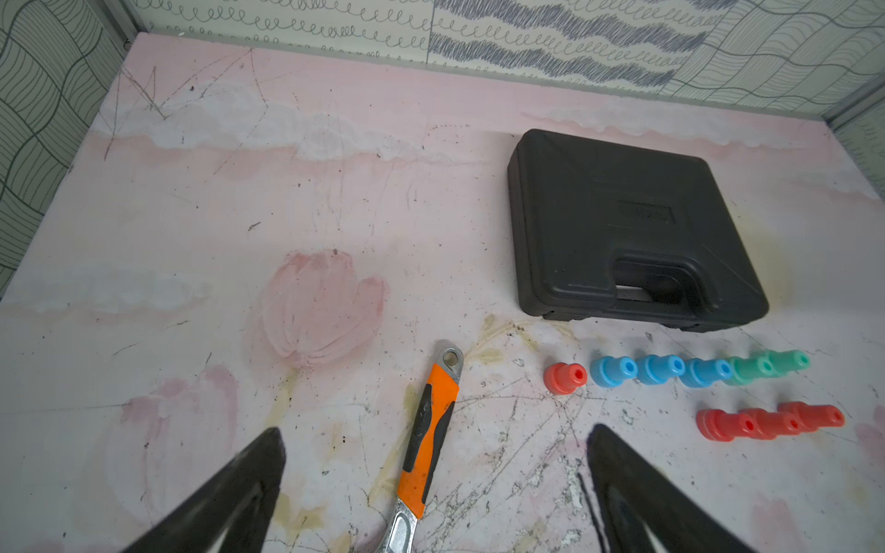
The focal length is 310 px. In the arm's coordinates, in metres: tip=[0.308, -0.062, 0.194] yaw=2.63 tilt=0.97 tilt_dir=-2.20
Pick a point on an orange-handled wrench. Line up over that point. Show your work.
Orange-handled wrench: at (440, 388)
Going straight down, the gripper lands at: (400, 446)
Error right in the picture ≈ 0.031 m
Error up in the picture ≈ 0.039 m
Picture right, in the arm's axes = (cos(yaw), sin(yaw)) = (cos(2.63), sin(2.63)) = (-0.872, 0.490)
Picture up, in the arm's axes = (-sin(yaw), cos(yaw)) = (-0.490, -0.872)
Move = error right × picture right + error up × picture up = 0.031 × (-0.872, 0.490) + 0.039 × (-0.490, -0.872) = (-0.046, -0.019) m
New position = tip + move = (0.308, -0.062) + (-0.046, -0.019) = (0.262, -0.081) m
Length of the move = √((-0.046)² + (-0.019)²) = 0.050 m
Already lined up (within 0.02 m)? 0.050 ≥ 0.02, so no
